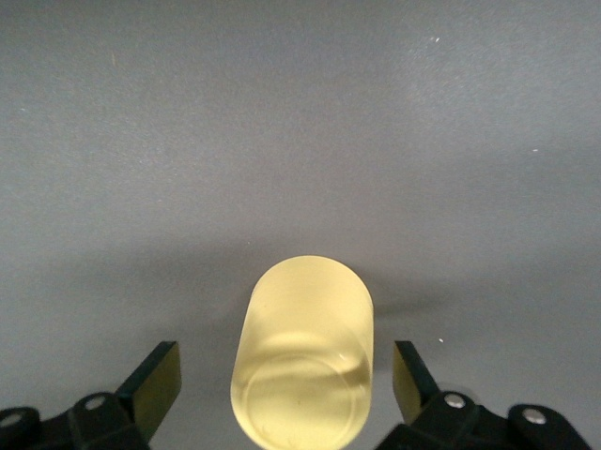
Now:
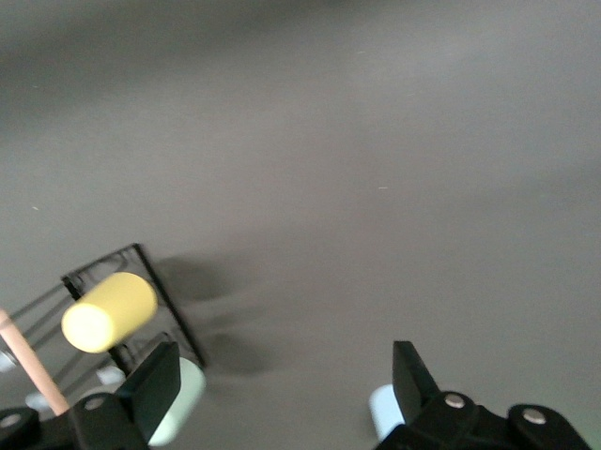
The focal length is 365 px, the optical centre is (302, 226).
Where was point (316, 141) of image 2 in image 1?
[312, 222]
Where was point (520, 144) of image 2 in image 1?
out of view
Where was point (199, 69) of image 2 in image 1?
[67, 30]
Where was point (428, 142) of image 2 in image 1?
[555, 256]
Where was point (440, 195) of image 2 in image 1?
[562, 368]
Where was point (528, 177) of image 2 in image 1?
out of view
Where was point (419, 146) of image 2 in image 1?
[533, 263]
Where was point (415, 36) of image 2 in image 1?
[566, 21]
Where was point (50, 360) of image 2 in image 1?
out of view
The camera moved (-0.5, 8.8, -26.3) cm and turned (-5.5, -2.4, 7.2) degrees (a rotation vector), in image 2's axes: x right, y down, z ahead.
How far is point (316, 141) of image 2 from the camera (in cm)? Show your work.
Same point in image 1: (312, 222)
Lens distortion: small
With the camera's turn undone = (312, 222) rotated by (5.5, 2.4, -7.2) degrees = (325, 185)
Shift in y = 185 − 141 = 44 px
Pixels from centre = 185 − 226 = -41 px
Depth = (focal length × move down − pixels from centre × move ahead) / shift = (365 × 8.8 − (-41) × (-26.3)) / 44 = (3212 − 1078.3) / 44 = 2133.7 / 44 = 48.5 cm
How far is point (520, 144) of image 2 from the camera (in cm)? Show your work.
Same point in image 1: out of view, so can't triangulate
Estimated depth ≈ 46.5 cm
